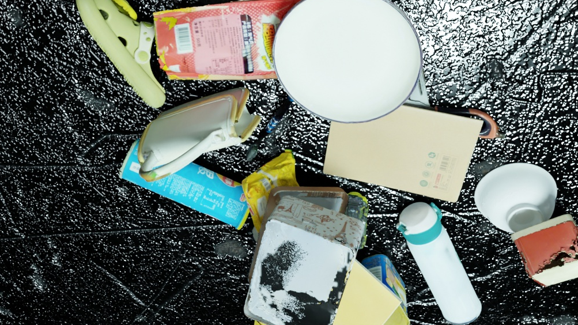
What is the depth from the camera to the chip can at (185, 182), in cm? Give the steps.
Opposite edges: (125, 158), (249, 212)
Physical span across the line of sight ≈ 21.8 cm
Span in pixels = √((249 − 125)² + (212 − 158)²) = 135 px
Focal length ≈ 530 px
Depth = focal length × physical span / span in pixels = 530 × 21.8 / 135 = 85.6 cm
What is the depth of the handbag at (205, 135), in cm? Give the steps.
Opposite edges: (139, 170), (260, 117)
Physical span across the line of sight ≈ 18.5 cm
Span in pixels = √((260 − 139)² + (170 − 117)²) = 132 px
Depth = focal length × physical span / span in pixels = 530 × 18.5 / 132 = 74.3 cm
